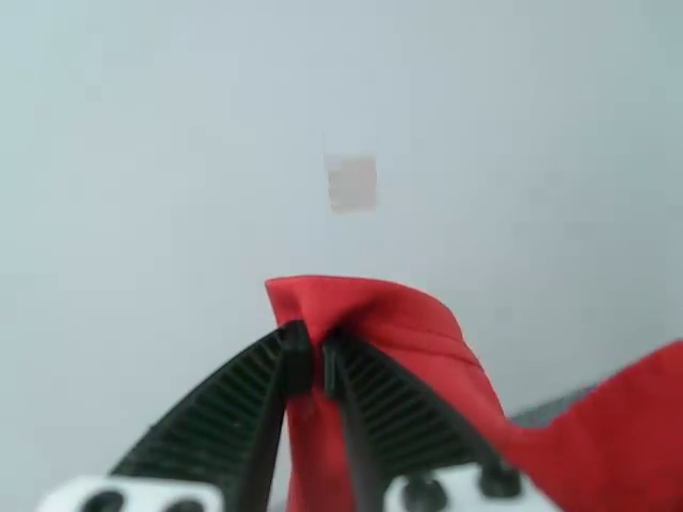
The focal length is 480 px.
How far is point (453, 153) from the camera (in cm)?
60.7
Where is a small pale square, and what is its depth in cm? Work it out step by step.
Position in the image: (350, 181)
Endpoints: (349, 155), (353, 212)
Span in pixels = sqrt((353 - 349)**2 + (212 - 155)**2) = 57 px
Real span ~ 6.8 cm
Distance from the camera = focal length * real span / span in pixels = 480 * 6.8 / 57 = 57.3 cm
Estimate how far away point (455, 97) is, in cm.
58.9
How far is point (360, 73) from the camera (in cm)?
55.0
